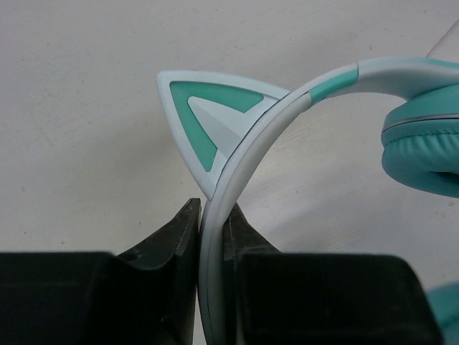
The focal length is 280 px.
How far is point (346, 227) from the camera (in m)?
0.322
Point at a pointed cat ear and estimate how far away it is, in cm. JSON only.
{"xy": [212, 109], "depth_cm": 10.9}
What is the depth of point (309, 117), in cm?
33.5
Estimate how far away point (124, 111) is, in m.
0.342
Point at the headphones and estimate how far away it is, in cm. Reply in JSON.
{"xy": [226, 118], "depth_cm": 11.0}
